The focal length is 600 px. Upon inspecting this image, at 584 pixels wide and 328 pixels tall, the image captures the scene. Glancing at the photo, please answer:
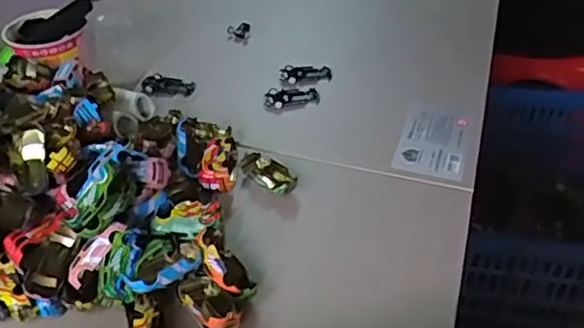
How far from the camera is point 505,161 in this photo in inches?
44.29

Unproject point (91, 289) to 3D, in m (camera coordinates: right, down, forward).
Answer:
(-0.156, 0.097, 0.459)

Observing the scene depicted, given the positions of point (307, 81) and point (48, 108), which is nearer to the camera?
point (48, 108)

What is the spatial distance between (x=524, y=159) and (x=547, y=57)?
204mm

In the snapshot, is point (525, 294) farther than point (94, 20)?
Yes

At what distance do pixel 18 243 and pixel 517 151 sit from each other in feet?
2.998

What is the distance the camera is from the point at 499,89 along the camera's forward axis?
104.1 centimetres

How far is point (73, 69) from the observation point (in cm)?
62.2

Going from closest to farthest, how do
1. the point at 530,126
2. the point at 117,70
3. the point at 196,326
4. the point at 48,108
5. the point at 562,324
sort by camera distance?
the point at 196,326 → the point at 48,108 → the point at 117,70 → the point at 562,324 → the point at 530,126

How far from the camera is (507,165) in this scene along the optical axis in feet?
3.699

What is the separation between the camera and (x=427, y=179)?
1.863 ft

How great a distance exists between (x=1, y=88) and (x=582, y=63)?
91.8 centimetres

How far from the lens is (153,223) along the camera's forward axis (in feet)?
1.660

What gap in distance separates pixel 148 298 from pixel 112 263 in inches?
1.70

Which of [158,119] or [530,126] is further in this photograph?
[530,126]

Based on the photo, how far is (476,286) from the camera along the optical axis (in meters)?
0.962

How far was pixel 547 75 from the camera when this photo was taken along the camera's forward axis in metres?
1.055

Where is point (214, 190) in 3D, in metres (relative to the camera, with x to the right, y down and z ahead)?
(-0.073, 0.025, 0.555)

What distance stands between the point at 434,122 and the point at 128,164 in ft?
1.005

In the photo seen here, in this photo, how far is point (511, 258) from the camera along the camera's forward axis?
0.919 metres

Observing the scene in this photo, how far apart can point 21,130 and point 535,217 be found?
3.137 ft

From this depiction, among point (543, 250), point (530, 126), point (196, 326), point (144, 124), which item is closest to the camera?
point (196, 326)

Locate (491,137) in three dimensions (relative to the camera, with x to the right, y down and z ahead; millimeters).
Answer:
(366, -50, 1106)
